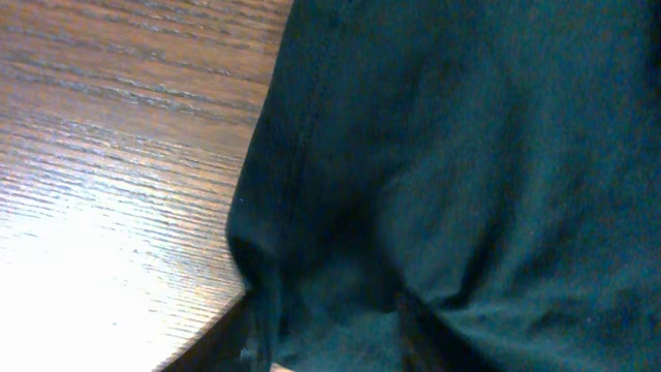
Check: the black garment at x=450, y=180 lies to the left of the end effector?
no

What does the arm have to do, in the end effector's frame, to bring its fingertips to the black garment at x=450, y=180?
right: 3.5 cm, up: 3.2 cm, forward: 1.5 cm

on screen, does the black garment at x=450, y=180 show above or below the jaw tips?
above

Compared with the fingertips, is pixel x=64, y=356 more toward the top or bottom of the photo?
bottom

